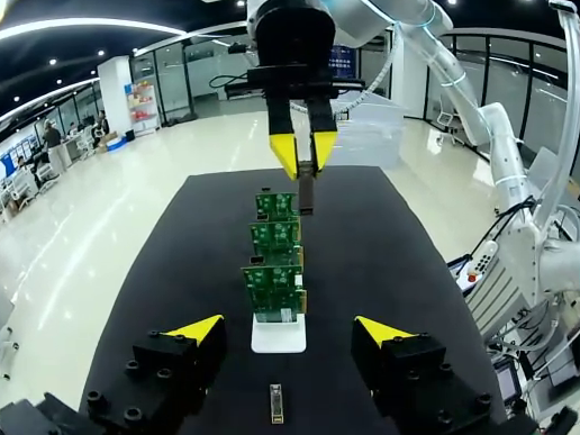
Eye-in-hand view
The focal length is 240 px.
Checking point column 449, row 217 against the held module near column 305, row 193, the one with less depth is the held module near column 305, row 193.
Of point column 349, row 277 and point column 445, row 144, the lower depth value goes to point column 349, row 277.
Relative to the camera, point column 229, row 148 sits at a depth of 330 centimeters.
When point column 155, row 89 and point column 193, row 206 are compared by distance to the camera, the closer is point column 193, row 206.
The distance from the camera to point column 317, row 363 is 28 centimeters.
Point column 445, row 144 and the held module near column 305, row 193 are 481 centimeters apart.
